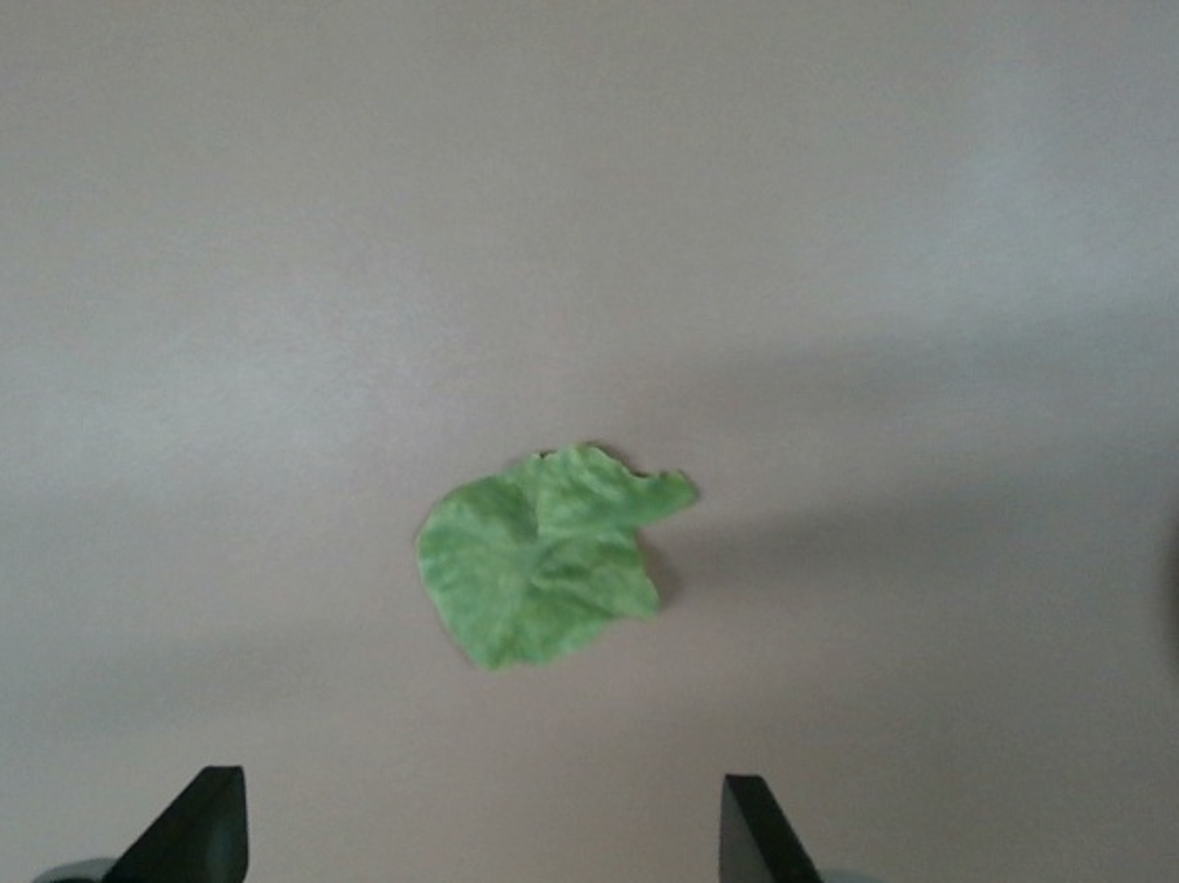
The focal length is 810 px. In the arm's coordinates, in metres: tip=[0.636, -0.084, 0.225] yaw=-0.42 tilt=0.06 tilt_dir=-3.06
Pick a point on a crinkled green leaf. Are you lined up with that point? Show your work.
Crinkled green leaf: pixel (532, 561)
Going straight down, the gripper lands at: (539, 585)
Offset right in the picture ≈ -0.003 m
Offset up in the picture ≈ 0.012 m
Picture right, in the arm's axes = (cos(yaw), sin(yaw)) = (cos(-0.42), sin(-0.42)) = (0.913, -0.408)
Picture up, in the arm's axes = (-sin(yaw), cos(yaw)) = (0.408, 0.913)
Move = offset right * picture right + offset up * picture up = -0.003 * (0.913, -0.408) + 0.012 * (0.408, 0.913) = (0.002, 0.012) m
Goal = tip + move = (0.636, -0.084) + (0.002, 0.012) = (0.638, -0.072) m
Distance to move = sqrt(0.002^2 + 0.012^2) = 0.012 m
Lined up (within 0.02 m)? 0.012 < 0.02, so yes
